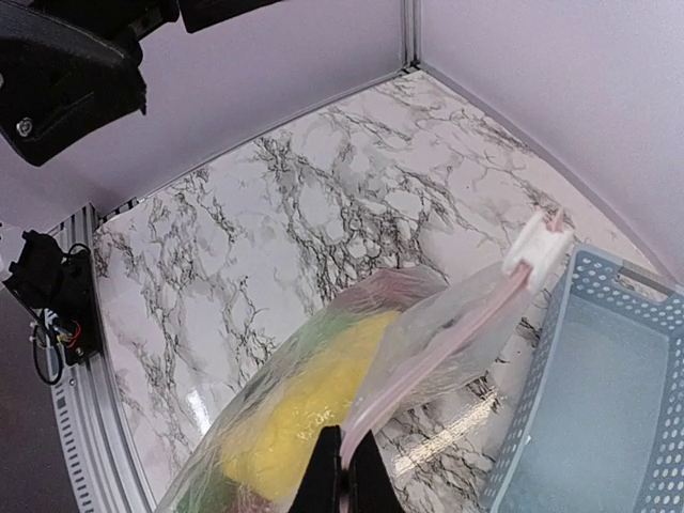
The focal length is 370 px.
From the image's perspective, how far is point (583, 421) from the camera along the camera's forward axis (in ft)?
1.01

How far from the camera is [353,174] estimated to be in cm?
53.6

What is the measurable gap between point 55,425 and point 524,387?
607mm

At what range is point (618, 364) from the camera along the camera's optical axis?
0.33 metres

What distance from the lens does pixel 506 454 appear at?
0.28 meters

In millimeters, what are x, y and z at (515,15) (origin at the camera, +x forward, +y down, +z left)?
(439, -368, -281)

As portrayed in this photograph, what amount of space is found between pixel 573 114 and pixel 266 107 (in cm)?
53.5

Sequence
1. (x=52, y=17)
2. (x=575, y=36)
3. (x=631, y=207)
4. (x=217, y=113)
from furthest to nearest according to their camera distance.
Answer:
(x=217, y=113)
(x=631, y=207)
(x=575, y=36)
(x=52, y=17)

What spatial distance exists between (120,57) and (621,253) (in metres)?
0.56

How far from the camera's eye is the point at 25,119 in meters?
0.09

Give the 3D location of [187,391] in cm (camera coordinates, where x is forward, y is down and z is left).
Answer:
(39.2, 16.3, 17.3)

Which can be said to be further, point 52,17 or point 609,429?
point 609,429

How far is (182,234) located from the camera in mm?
521

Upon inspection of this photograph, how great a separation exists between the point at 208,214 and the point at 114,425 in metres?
0.33

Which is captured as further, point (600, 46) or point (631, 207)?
point (631, 207)

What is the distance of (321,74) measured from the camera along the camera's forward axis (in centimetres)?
65.2

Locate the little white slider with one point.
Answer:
(538, 248)

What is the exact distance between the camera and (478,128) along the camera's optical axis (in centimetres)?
55.8
